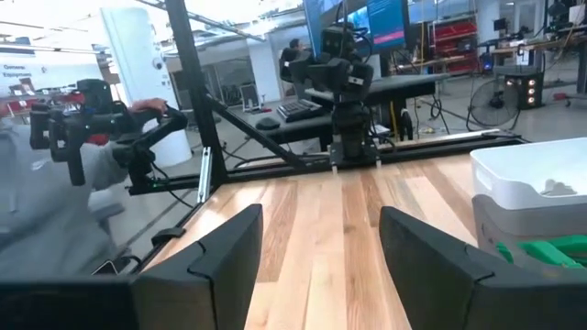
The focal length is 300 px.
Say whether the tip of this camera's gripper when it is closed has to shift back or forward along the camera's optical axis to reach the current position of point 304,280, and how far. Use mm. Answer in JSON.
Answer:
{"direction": "forward", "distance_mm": 273}

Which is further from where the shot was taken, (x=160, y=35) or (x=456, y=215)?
(x=160, y=35)

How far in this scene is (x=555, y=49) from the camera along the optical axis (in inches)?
164.93

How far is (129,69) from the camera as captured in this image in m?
3.470

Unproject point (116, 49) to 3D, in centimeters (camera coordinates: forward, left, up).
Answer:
(335.5, 200.3, 131.1)

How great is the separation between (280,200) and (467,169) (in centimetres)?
39.7

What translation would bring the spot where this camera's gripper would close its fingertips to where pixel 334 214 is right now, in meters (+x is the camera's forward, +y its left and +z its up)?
(0.430, -0.061, -0.068)

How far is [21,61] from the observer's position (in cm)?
343.2

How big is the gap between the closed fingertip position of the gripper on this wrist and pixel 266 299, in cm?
29.3

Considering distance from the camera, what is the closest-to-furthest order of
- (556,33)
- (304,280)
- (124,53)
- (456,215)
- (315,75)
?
(304,280) → (456,215) → (315,75) → (124,53) → (556,33)

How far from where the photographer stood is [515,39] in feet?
14.168

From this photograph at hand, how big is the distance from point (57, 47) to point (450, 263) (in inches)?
193.69

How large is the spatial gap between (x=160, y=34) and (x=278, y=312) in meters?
4.178

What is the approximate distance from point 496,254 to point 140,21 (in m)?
4.188

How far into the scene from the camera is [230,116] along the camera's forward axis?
0.750 metres

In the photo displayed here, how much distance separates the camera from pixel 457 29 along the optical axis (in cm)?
436.4

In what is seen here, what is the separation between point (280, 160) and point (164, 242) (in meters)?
0.409

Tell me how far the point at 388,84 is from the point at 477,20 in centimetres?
436.5

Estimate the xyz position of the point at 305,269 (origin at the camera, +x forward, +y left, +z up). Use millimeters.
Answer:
(404, -15, -139)

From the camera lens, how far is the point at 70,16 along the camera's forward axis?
3.690 metres

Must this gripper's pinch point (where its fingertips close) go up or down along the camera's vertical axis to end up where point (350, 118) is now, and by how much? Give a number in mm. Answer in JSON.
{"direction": "up", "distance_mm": 129}

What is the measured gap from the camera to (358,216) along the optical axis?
0.514m

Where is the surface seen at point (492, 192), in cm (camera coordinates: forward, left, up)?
(40.4, -27.0, -3.5)

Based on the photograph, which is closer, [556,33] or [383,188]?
[383,188]

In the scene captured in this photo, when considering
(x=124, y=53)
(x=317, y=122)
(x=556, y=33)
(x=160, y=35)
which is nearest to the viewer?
(x=317, y=122)

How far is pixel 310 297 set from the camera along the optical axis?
0.352 meters

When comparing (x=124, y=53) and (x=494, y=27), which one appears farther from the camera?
(x=494, y=27)
